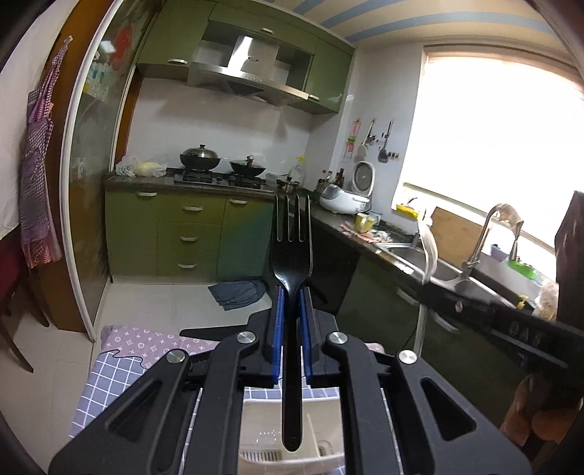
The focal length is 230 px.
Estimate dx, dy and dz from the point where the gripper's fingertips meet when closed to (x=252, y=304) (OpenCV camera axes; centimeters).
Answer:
(-29.0, 46.9, 153.7)

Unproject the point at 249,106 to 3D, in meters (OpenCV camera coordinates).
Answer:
(-0.374, -1.215, 1.776)

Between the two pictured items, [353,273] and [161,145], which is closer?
[353,273]

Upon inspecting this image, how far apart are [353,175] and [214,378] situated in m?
1.758

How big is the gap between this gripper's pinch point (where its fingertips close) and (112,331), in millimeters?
417

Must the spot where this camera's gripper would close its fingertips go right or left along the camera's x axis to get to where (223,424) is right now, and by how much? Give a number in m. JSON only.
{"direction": "left", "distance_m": 0.017}

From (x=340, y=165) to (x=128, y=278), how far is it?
6.487ft

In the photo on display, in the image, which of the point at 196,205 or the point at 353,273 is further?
the point at 196,205

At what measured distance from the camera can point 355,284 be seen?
3.273ft

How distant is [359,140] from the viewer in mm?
1683

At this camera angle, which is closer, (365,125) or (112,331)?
(112,331)

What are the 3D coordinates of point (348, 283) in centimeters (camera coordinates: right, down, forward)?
(28.0, 21.1, 103.8)

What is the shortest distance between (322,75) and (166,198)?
1.603m

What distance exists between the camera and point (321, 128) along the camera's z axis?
6.539 feet

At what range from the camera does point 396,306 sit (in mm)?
788

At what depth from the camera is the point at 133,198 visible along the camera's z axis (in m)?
1.182

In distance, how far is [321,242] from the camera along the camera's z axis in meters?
1.231

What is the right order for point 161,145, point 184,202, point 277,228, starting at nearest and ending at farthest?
point 277,228, point 184,202, point 161,145

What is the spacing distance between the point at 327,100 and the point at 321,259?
141.0 cm

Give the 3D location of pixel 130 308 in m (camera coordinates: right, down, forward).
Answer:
(-1.081, 0.468, 1.190)

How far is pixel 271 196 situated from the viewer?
1637mm

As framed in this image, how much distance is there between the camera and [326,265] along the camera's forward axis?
118.1 cm

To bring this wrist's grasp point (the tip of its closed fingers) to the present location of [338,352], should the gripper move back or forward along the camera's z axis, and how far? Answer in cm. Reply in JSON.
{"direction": "back", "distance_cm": 5.7}

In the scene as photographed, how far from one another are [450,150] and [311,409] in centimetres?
151.0

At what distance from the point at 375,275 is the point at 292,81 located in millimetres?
1811

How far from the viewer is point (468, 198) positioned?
99.2 centimetres

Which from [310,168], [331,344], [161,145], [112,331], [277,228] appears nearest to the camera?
[331,344]
